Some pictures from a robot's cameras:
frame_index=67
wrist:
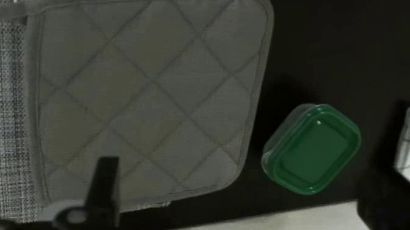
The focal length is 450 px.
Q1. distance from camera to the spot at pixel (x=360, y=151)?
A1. ~538 mm

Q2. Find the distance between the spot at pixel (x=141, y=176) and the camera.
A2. ~409 mm

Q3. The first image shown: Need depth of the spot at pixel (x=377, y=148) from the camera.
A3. ~547 mm

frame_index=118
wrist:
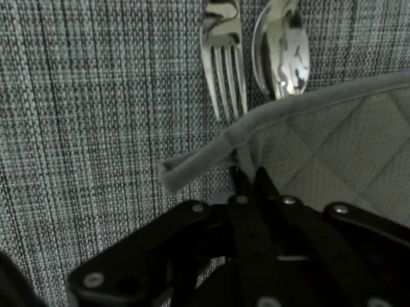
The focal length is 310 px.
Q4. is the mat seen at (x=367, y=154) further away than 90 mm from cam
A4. Yes

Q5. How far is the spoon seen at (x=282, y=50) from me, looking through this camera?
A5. ~165 mm

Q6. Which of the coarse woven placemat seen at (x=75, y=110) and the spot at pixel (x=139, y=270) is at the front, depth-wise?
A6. The spot at pixel (x=139, y=270)

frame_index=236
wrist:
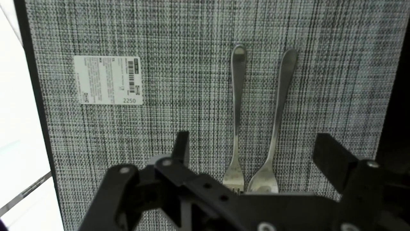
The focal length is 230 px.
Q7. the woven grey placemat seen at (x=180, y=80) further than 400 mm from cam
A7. No

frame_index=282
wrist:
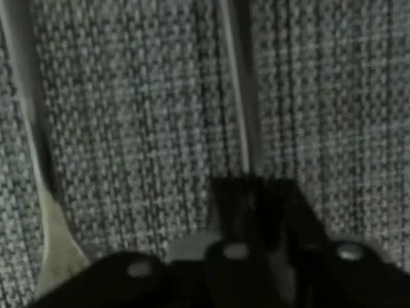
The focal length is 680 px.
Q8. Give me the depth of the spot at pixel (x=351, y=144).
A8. ~178 mm

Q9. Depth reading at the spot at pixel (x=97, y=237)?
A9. ~171 mm

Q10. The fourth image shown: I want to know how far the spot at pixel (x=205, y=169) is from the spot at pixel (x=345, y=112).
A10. ~37 mm

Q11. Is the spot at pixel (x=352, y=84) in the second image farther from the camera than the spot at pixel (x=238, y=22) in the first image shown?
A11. No

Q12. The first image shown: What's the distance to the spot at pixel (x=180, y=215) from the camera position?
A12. ~468 mm

